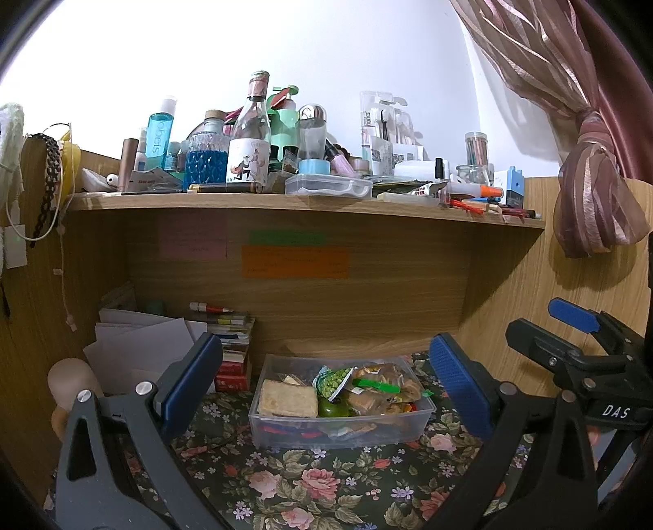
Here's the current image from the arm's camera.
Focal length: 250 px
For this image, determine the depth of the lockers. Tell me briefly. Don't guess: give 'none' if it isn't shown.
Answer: none
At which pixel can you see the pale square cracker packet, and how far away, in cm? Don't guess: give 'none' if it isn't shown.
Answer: x=289, y=398, 29.5 centimetres
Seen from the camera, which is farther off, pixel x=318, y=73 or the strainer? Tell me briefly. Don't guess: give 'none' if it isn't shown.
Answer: none
